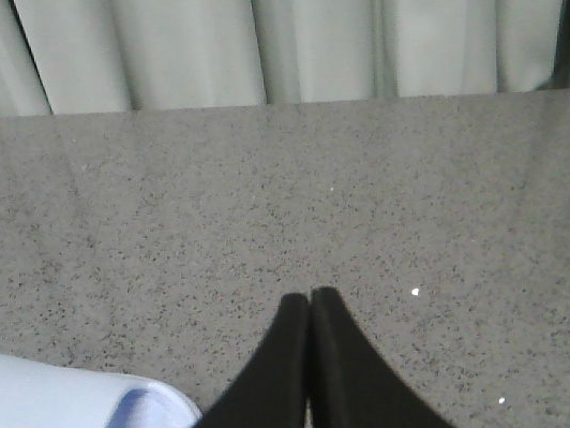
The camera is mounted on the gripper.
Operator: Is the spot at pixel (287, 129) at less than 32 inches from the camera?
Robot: yes
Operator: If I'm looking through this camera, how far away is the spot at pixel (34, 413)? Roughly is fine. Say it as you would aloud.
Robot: eleven inches
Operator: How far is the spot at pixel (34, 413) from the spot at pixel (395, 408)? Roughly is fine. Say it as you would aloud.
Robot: ten inches
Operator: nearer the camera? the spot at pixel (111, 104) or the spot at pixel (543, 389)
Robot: the spot at pixel (543, 389)
